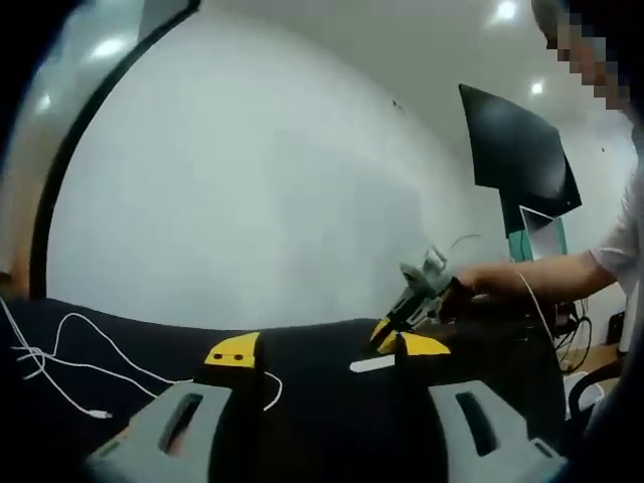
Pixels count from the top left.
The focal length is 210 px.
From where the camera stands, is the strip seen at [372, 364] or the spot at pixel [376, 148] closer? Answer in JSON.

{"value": "strip seen at [372, 364]"}

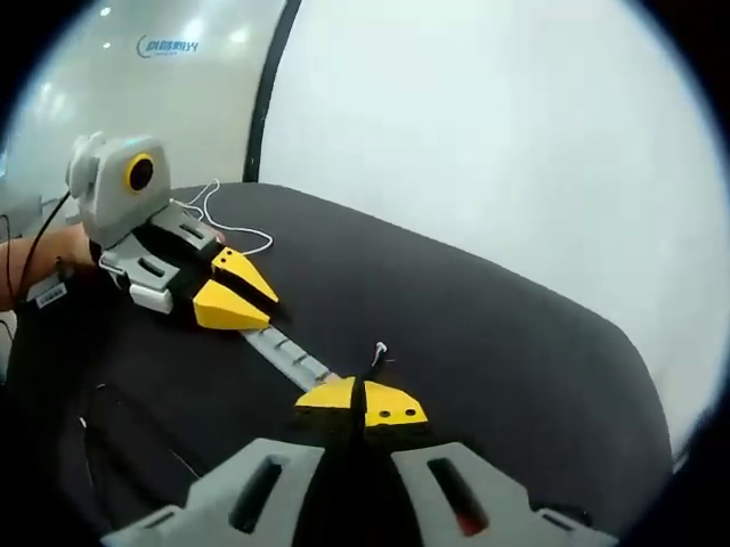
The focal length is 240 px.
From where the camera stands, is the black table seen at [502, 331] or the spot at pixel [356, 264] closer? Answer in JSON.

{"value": "black table seen at [502, 331]"}

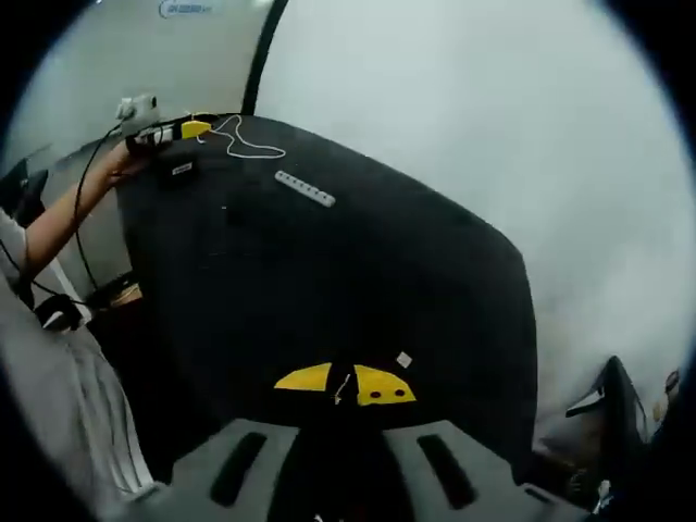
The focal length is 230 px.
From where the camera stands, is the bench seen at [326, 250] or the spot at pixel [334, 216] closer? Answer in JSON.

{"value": "bench seen at [326, 250]"}

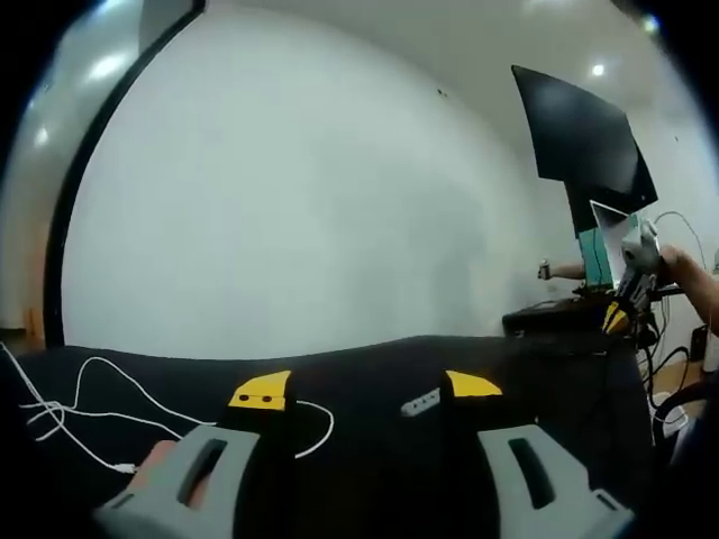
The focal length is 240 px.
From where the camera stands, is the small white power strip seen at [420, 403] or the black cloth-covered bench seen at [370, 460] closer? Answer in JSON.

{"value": "black cloth-covered bench"}

